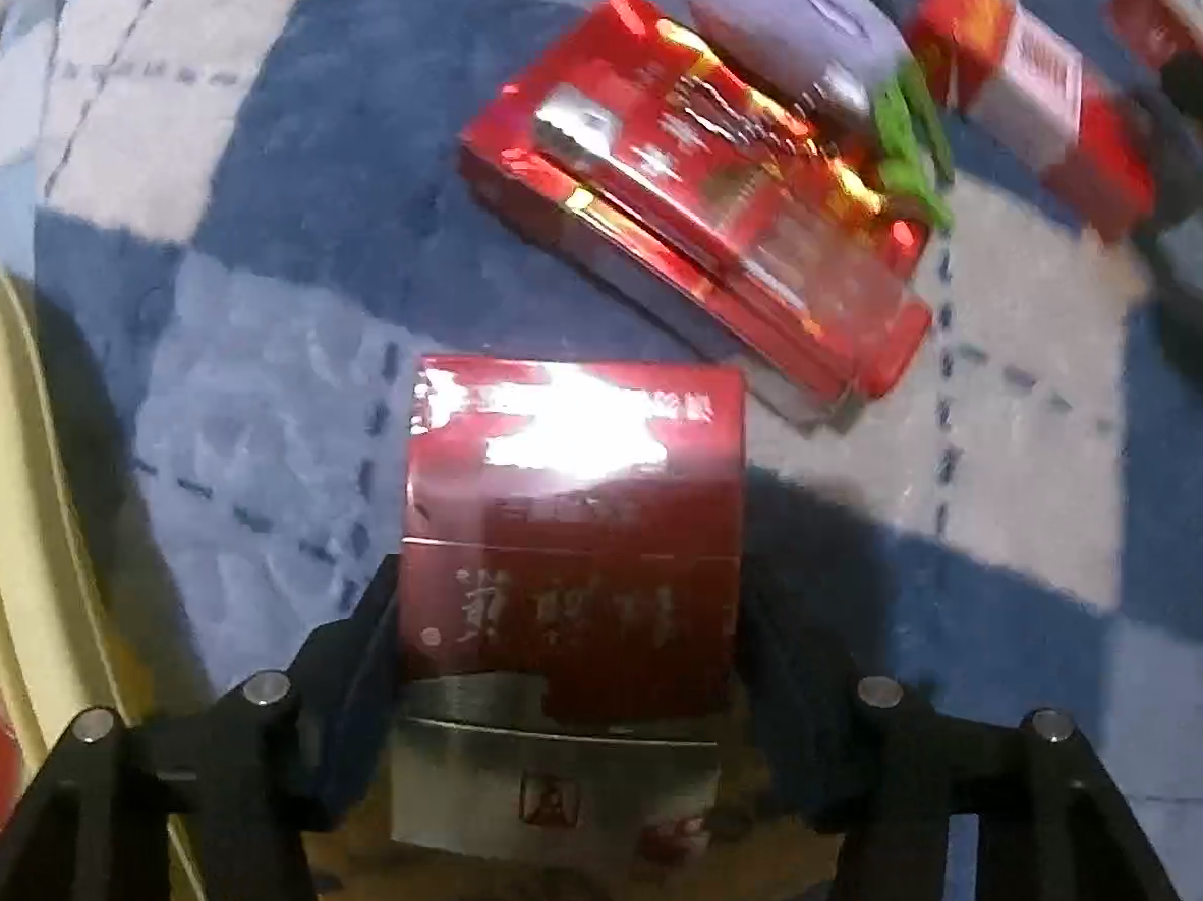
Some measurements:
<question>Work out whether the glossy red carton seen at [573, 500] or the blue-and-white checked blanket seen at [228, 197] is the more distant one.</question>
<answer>That's the blue-and-white checked blanket.</answer>
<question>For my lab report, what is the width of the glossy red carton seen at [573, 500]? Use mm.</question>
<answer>Something like 52 mm.</answer>
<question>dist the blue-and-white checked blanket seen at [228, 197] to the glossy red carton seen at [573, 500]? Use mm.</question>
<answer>approx 113 mm</answer>
